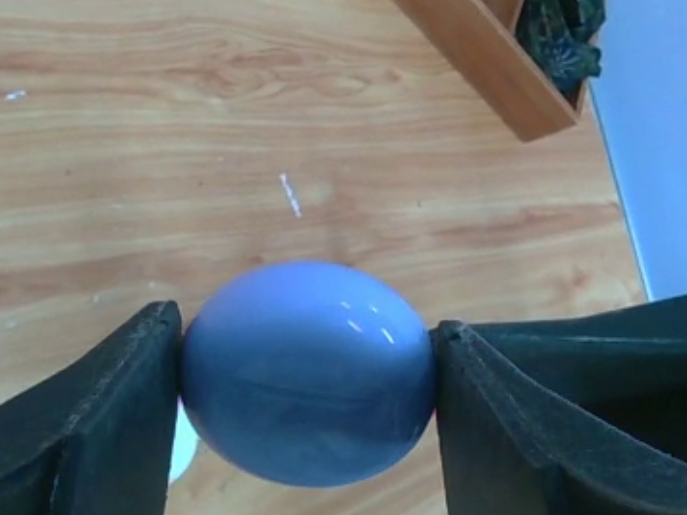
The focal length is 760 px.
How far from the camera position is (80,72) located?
352 mm

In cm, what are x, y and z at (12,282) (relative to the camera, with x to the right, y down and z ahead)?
(-14.0, 1.1, 31.2)

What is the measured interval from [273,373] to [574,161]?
569 millimetres

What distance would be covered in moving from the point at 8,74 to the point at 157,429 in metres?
0.260

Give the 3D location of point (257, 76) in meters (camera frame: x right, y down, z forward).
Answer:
(-0.049, -0.104, 0.427)

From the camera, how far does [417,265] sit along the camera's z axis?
1.592 ft

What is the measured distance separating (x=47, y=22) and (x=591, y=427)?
33.2cm

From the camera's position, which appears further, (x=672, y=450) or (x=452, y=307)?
(x=452, y=307)

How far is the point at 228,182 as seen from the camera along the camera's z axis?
1.306ft

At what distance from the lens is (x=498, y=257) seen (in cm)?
54.6

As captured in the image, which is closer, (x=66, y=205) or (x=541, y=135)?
(x=66, y=205)

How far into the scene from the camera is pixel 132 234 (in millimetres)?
354

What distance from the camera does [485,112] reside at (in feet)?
1.877

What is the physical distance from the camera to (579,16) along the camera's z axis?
538mm

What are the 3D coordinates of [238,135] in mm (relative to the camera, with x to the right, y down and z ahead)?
(-58, -67, 409)

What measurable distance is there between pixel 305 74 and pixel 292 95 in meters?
0.020

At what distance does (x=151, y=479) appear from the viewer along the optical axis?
0.121m

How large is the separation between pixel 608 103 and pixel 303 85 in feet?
1.461

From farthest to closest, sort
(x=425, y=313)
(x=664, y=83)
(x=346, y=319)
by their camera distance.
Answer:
(x=664, y=83)
(x=425, y=313)
(x=346, y=319)

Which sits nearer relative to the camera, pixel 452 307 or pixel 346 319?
pixel 346 319

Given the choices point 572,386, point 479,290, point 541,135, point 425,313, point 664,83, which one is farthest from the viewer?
point 664,83

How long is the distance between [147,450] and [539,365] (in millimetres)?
122

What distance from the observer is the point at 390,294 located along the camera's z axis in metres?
0.136
